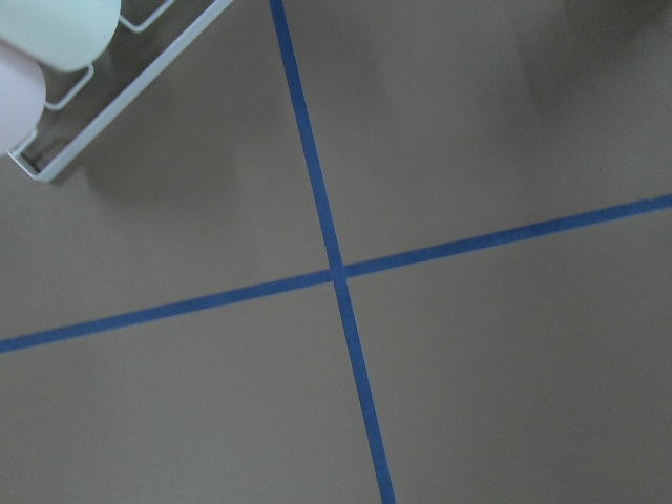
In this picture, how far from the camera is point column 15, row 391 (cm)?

approximately 37.3 centimetres

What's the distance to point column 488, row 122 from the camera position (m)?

approximately 0.361 metres

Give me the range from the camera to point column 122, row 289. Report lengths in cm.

approximately 37.0 centimetres

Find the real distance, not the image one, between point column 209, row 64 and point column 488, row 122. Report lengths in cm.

approximately 21.5 centimetres

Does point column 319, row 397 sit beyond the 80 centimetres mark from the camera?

no

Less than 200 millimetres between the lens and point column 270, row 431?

no

